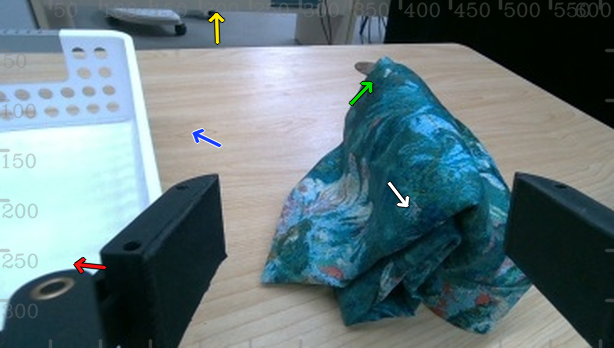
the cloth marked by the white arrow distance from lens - 15.8 cm
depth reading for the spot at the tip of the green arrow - 22.6 cm
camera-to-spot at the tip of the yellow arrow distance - 216.6 cm
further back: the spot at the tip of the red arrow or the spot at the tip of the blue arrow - the spot at the tip of the blue arrow
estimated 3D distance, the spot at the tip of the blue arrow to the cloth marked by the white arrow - 21.7 cm
